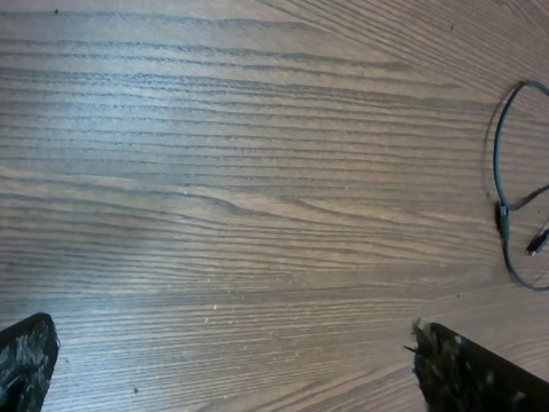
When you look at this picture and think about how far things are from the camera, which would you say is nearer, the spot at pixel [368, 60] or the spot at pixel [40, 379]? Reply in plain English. The spot at pixel [40, 379] sits closer.
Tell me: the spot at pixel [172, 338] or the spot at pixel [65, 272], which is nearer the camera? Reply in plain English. The spot at pixel [65, 272] is the nearer one.
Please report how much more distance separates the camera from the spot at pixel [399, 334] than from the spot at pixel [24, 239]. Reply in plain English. Around 20.1 centimetres deeper.
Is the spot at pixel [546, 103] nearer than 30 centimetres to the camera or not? No.
